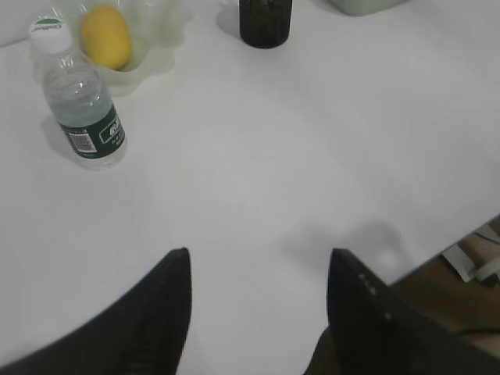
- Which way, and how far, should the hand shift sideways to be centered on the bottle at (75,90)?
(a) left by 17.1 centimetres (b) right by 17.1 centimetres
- a
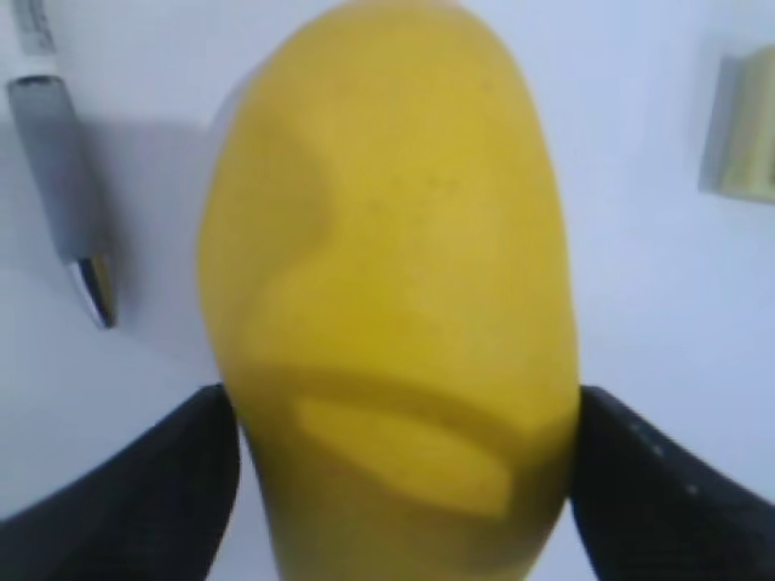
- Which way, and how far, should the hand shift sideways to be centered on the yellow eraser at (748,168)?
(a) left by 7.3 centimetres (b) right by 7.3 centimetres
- b
